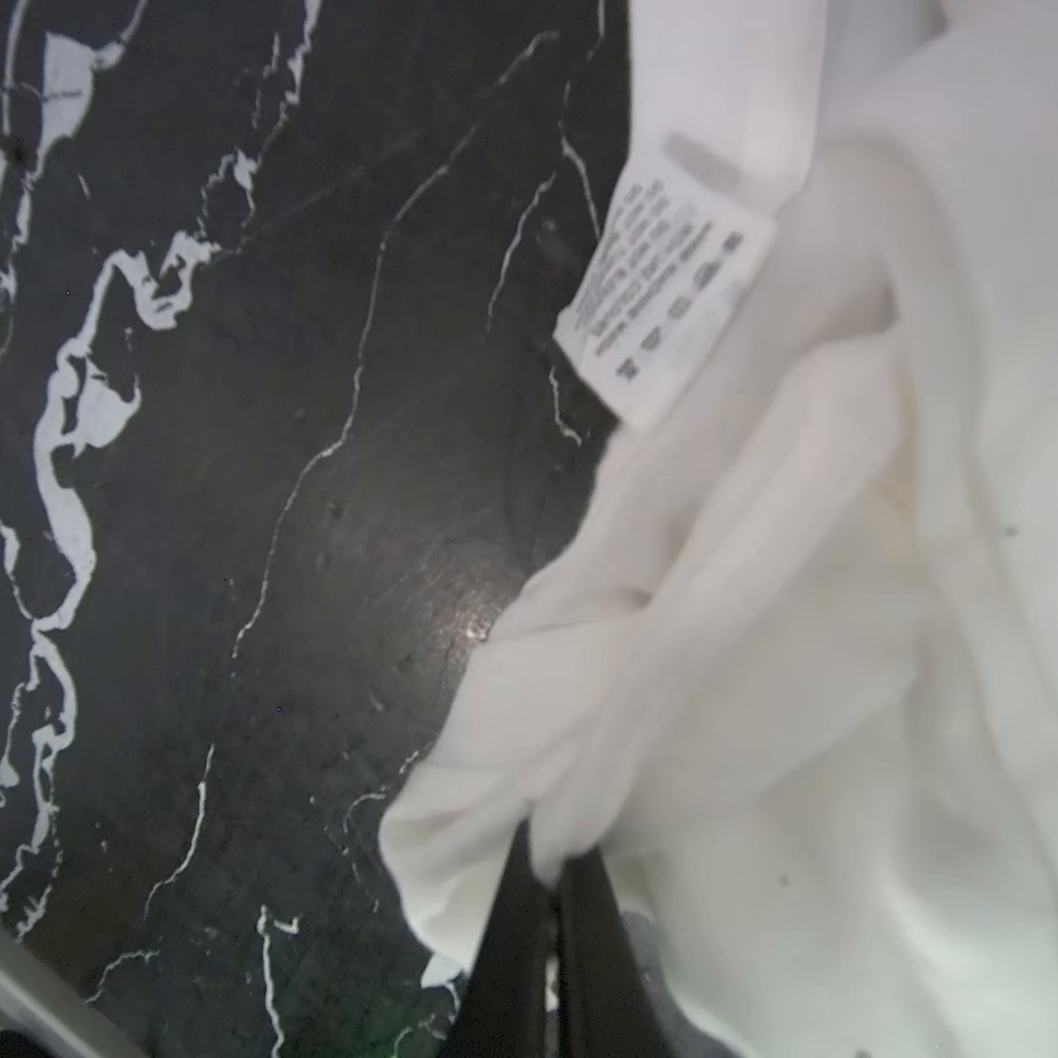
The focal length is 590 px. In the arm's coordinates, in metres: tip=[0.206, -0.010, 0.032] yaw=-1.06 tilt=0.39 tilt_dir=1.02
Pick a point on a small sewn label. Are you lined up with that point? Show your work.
Small sewn label: at (682, 248)
Where the gripper would land: (580, 768)
Offset right in the image ~ 0.018 m
Offset up in the image ~ 0.089 m
Image right, in the arm's axes = (cos(yaw), sin(yaw)) = (cos(-1.06), sin(-1.06)) = (0.489, -0.872)
Image up, in the arm's axes = (-sin(yaw), cos(yaw)) = (0.872, 0.489)
Move = offset right * image right + offset up * image up = 0.018 * (0.489, -0.872) + 0.089 * (0.872, 0.489) = (0.086, 0.028) m
New position = tip + move = (0.206, -0.010) + (0.086, 0.028) = (0.292, 0.018) m
Distance to move = sqrt(0.086**2 + 0.028**2) = 0.090 m
Lined up (within 0.02 m)? 0.090 >= 0.02, so no
